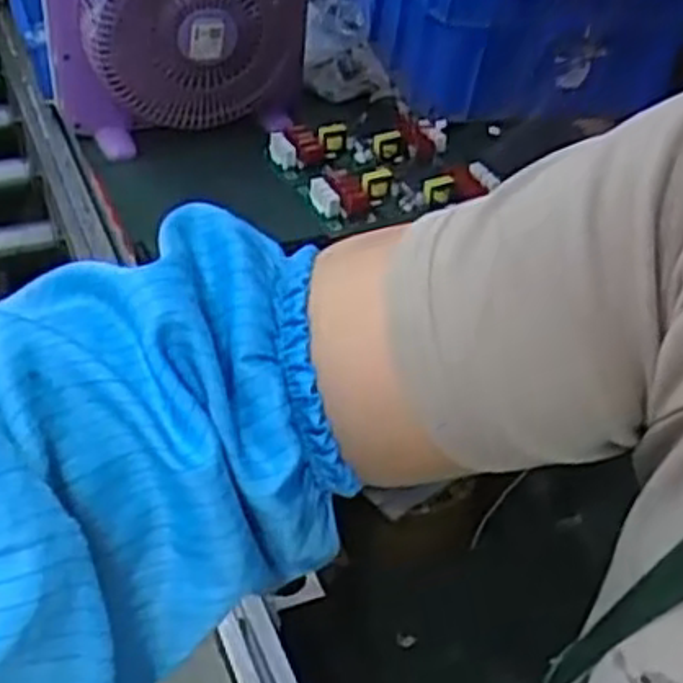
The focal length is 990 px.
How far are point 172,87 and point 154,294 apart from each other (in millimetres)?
926

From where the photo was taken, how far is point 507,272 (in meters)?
0.25

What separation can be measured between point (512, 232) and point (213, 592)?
126 mm

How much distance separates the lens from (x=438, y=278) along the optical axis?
0.863 ft

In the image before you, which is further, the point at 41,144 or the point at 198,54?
the point at 41,144

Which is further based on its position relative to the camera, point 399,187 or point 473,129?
point 473,129

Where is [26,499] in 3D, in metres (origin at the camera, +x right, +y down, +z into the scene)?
(-0.066, 0.033, 0.214)

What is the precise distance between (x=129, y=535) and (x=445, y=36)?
107.6 centimetres

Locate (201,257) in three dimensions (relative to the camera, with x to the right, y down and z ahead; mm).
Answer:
(-41, -25, 297)

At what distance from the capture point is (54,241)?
1152mm

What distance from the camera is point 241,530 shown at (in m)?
0.26

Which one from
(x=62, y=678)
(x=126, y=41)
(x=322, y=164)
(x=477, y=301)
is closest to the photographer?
(x=62, y=678)

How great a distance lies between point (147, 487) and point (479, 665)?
1.38 meters

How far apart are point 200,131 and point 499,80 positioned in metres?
0.39

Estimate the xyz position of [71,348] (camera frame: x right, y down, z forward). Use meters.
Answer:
(-0.067, 0.002, 0.253)

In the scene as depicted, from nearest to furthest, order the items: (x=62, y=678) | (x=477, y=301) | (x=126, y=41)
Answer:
(x=62, y=678) < (x=477, y=301) < (x=126, y=41)

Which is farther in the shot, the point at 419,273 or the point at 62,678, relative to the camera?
the point at 419,273

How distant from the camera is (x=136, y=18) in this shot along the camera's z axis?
41.96 inches

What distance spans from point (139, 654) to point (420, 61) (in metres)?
1.12

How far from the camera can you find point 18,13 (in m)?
1.19

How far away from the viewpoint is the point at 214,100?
1173 millimetres

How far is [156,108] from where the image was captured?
45.19 inches

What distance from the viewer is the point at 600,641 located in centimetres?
26.6
